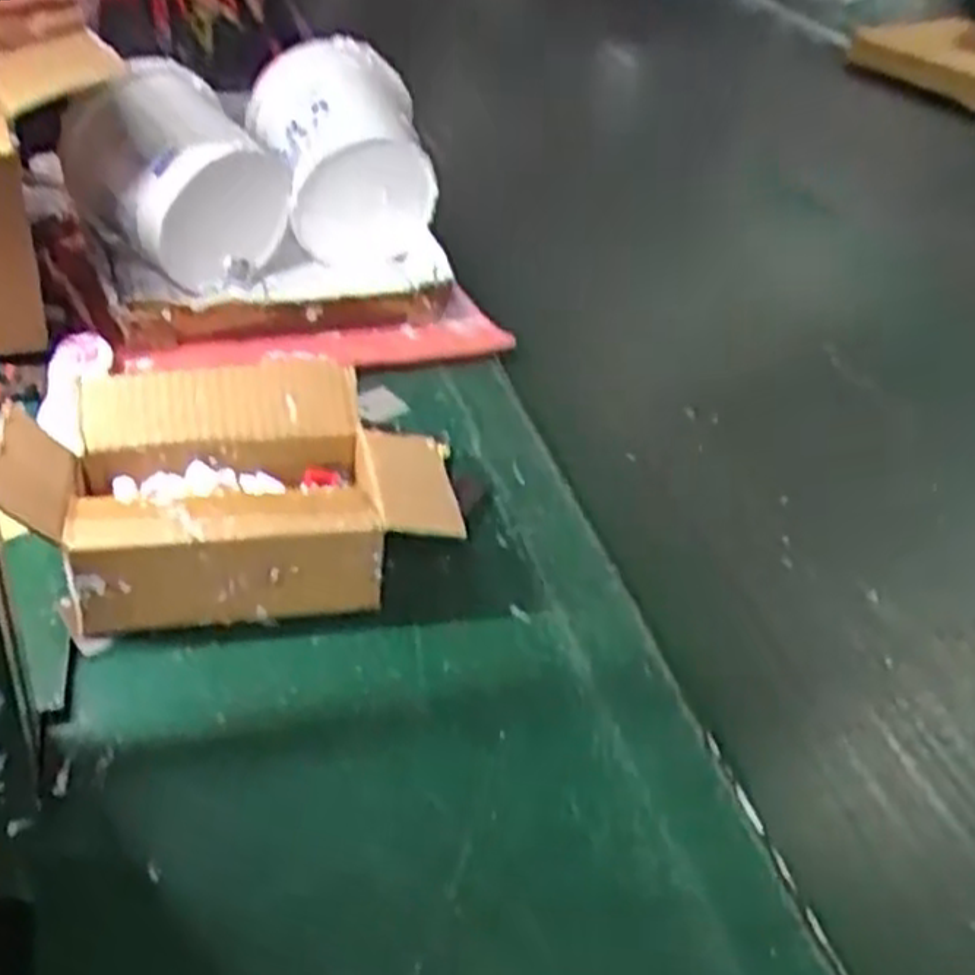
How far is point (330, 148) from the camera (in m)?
0.704
